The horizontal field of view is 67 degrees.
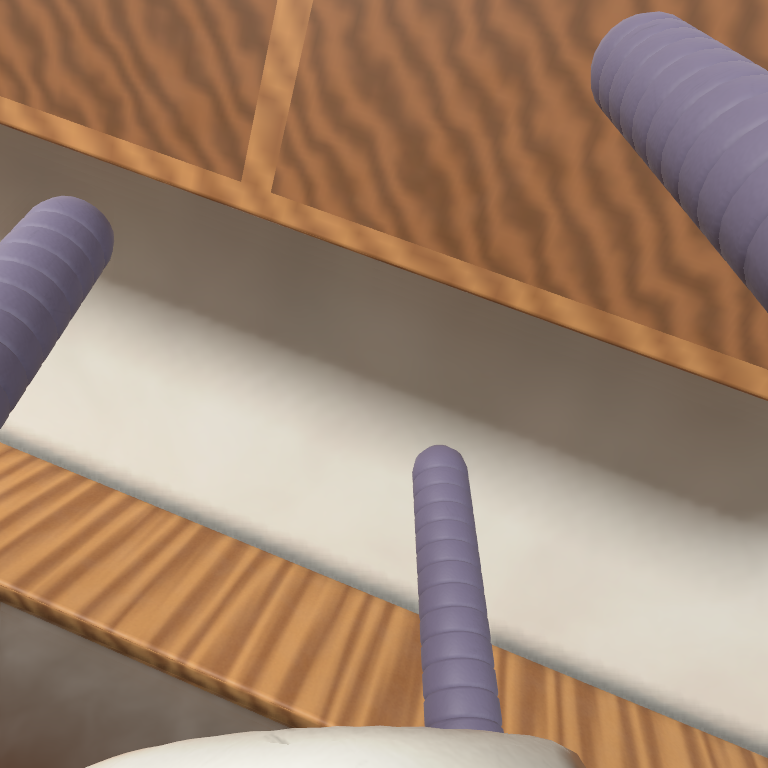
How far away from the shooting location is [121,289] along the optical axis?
0.921 metres

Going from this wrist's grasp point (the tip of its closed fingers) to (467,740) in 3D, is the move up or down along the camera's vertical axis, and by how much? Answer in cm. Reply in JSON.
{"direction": "down", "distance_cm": 4.9}

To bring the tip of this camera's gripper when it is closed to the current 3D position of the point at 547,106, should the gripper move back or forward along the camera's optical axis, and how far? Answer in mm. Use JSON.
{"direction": "forward", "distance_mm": 274}

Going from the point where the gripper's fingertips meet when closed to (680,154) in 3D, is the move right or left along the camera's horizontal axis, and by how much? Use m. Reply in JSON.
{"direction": "right", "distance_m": 0.038}

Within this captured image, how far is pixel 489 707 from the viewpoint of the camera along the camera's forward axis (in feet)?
0.401

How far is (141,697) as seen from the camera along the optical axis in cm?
73.8

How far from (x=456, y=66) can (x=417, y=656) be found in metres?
0.819

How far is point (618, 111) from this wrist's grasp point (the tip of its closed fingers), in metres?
0.064

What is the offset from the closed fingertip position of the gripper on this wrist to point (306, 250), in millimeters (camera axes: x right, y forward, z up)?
(-111, 698, 168)

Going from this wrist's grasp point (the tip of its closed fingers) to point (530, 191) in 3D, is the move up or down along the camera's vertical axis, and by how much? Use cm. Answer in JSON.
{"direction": "up", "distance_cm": 12.0}

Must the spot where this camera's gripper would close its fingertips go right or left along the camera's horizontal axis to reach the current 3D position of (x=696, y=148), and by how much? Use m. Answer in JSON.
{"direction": "right", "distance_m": 0.038}

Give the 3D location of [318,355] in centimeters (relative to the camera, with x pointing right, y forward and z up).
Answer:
(-10.1, 88.9, 4.4)

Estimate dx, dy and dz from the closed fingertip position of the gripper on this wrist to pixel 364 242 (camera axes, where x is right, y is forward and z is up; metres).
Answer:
(-0.014, 0.334, 0.091)

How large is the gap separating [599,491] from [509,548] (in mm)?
173

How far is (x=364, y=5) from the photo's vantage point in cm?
41.5

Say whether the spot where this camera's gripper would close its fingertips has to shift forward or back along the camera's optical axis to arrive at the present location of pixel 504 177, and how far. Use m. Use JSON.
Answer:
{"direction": "forward", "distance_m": 0.296}

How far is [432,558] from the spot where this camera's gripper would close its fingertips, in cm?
7.2

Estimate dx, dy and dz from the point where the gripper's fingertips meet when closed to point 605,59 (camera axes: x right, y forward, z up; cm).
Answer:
(3.8, -4.3, 2.9)

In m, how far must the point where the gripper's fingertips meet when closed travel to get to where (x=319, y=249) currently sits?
0.719
